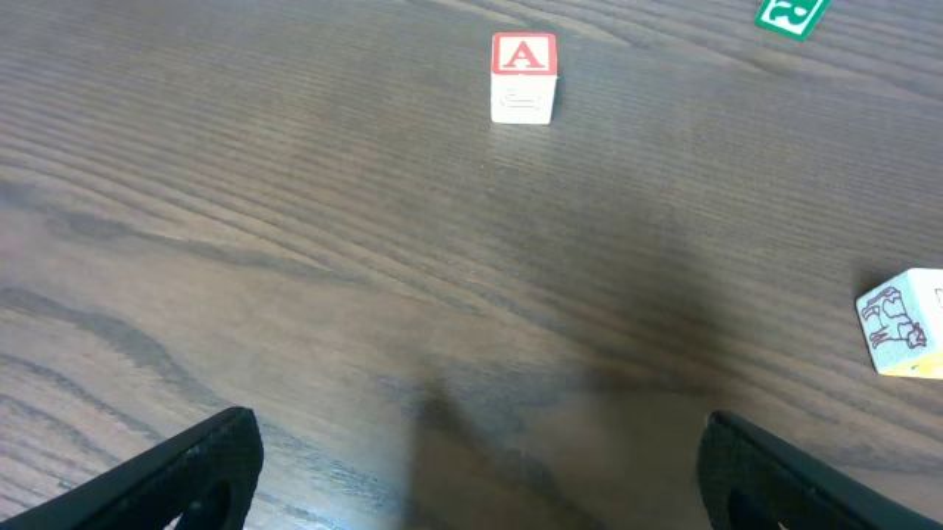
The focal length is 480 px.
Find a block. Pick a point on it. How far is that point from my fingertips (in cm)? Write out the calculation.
Where the fingertips would meet: pixel (469, 435), depth ≈ 9.5 cm
Block: pixel (522, 50), depth ≈ 22.2 cm
Ahead = object depth - fingertip depth = 22.2 - 9.5 = 12.7 cm
Right of the fingertips ≈ 2.3 cm
Down from the fingertips ≈ -13.4 cm
Distance = √(ahead² + right² + down²) = √(12.7² + 2.3² + (-13.4)²) = 18.6 cm
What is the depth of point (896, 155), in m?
0.227
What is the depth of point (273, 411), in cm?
17.9
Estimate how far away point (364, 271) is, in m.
0.205
